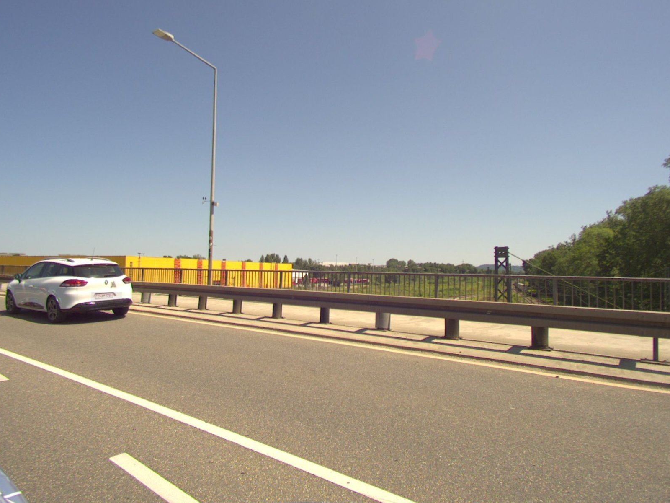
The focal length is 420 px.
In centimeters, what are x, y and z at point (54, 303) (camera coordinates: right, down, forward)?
(-626, 113, 897)

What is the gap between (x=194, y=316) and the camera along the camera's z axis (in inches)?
396

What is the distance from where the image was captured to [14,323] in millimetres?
9065

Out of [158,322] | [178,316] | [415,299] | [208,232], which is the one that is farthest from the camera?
[208,232]

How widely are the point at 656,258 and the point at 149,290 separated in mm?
77906

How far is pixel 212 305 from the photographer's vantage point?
12435mm

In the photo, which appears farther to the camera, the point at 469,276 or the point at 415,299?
the point at 469,276

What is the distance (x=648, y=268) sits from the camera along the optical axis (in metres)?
72.6

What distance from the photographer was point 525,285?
8.95m

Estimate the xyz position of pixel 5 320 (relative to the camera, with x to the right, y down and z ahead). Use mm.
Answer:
(-8031, 1619, 9742)

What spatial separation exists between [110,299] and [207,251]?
6.16 metres

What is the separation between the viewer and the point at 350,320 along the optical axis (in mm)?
9352

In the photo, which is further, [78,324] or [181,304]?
[181,304]

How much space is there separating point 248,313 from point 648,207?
79445 mm

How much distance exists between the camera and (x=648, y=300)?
249ft

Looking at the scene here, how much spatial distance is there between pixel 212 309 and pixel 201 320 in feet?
5.79

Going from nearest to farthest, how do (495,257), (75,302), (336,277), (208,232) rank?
(75,302) < (336,277) < (495,257) < (208,232)

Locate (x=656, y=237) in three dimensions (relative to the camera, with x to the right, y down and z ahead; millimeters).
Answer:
(53129, -2211, 72497)

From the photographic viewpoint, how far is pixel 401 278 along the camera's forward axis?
10789 millimetres

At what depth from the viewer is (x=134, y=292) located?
9.40 meters

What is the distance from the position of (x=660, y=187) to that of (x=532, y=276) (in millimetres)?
78496

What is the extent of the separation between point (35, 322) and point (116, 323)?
1992 millimetres

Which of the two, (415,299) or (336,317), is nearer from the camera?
(415,299)
